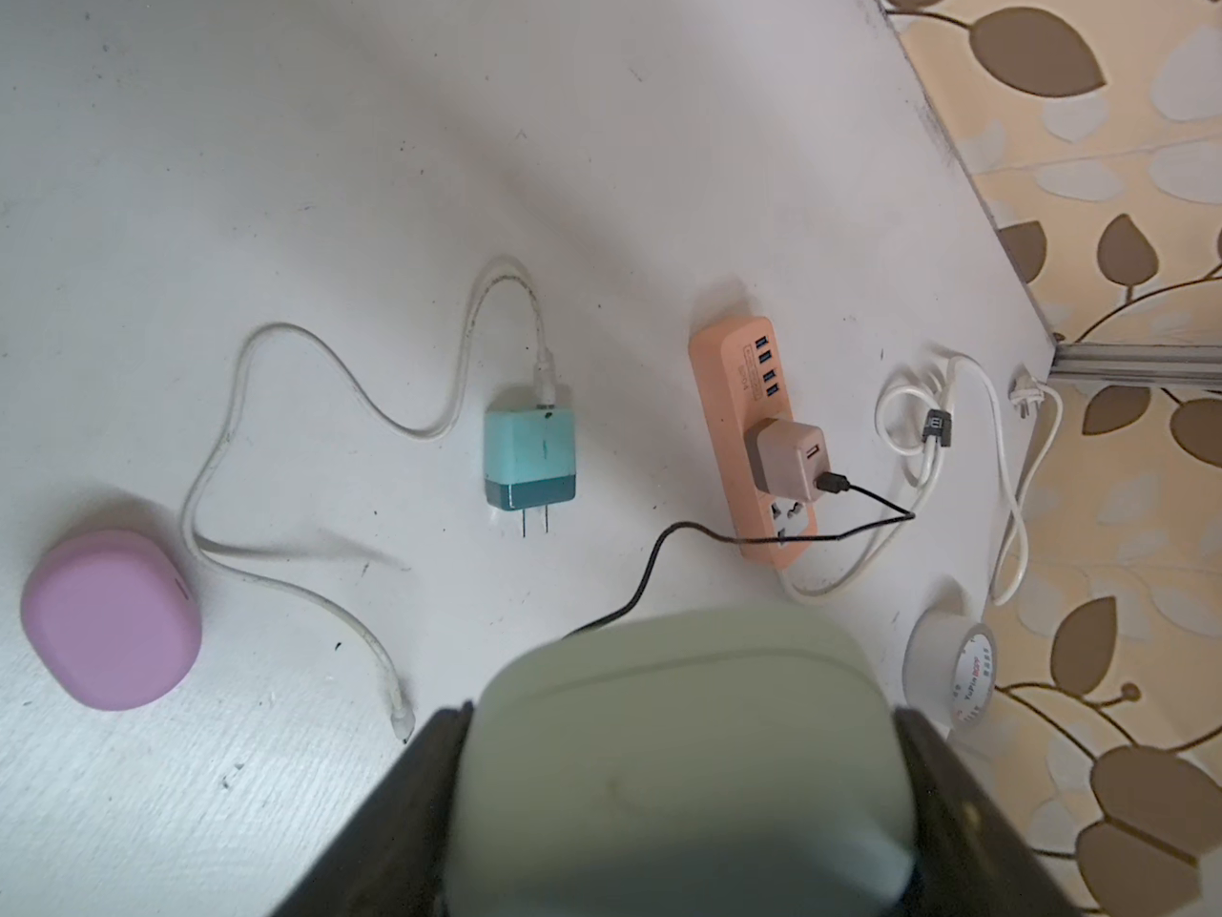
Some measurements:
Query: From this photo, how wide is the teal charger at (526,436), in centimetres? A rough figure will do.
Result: Approximately 4 cm.
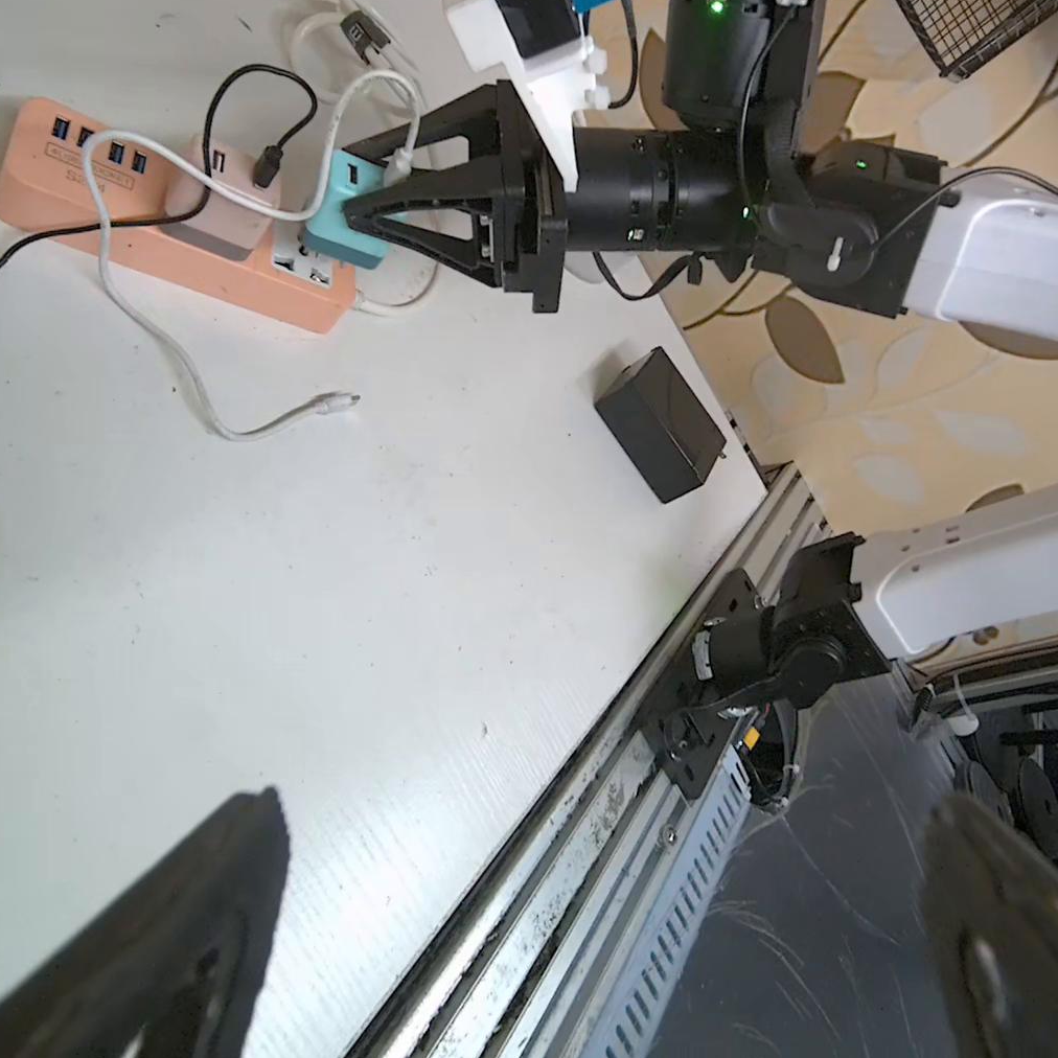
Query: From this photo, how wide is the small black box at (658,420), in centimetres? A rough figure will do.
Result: Approximately 10 cm.
